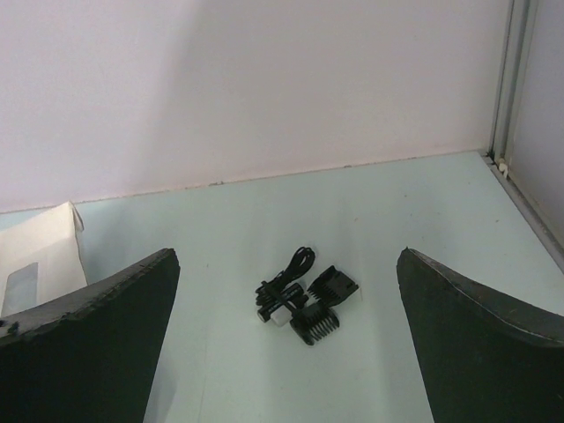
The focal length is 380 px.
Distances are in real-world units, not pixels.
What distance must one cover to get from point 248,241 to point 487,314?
0.543 meters

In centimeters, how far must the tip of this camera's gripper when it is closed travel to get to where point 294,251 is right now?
42.6

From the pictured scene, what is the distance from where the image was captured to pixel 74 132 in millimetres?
761

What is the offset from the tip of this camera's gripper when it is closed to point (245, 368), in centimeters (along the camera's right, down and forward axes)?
(-4.4, 16.3, 28.6)

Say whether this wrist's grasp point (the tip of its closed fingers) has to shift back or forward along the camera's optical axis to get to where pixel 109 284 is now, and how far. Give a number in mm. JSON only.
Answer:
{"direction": "back", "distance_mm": 46}

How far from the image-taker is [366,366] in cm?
40.8

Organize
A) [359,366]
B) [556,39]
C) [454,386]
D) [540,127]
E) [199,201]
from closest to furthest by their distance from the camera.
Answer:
[454,386]
[359,366]
[556,39]
[540,127]
[199,201]

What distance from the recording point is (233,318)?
0.496 m

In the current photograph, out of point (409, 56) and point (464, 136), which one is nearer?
point (409, 56)

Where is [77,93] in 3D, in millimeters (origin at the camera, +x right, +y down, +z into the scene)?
(-383, -220, 712)

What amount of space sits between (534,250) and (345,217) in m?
0.264

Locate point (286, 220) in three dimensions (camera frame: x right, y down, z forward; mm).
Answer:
(8, 16, 638)

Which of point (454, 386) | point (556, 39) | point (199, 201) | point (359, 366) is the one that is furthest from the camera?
point (199, 201)

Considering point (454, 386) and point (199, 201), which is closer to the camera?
point (454, 386)

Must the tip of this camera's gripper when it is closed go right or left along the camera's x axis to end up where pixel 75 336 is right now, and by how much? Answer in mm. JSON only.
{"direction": "left", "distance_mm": 45}

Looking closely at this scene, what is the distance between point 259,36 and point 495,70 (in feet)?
1.320

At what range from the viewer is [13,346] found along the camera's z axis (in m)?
0.062

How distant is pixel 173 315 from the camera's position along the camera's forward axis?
20.52 inches

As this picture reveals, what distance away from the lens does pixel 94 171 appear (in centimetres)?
81.1

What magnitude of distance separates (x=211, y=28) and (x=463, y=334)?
2.130 ft

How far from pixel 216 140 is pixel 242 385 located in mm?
475

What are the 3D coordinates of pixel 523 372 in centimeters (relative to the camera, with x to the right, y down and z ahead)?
(4.5, 3.0, 6.9)

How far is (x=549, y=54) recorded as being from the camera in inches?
20.64

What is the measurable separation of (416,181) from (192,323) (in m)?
0.432

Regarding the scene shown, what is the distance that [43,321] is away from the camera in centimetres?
7.7

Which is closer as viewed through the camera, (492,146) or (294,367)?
(294,367)

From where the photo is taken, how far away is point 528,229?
20.21 inches
